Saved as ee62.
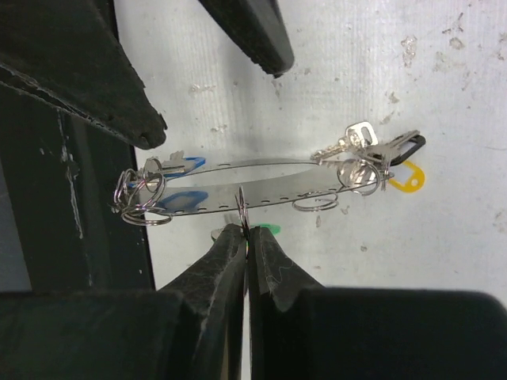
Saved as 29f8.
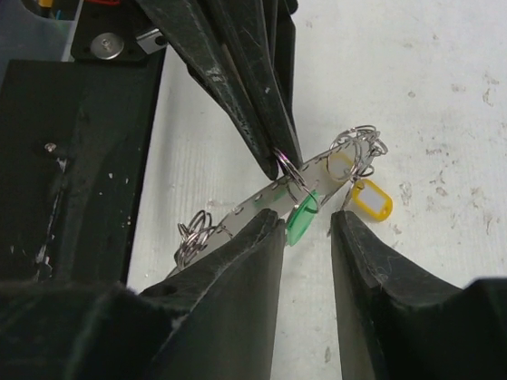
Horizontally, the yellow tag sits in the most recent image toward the right.
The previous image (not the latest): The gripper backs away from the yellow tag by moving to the left.
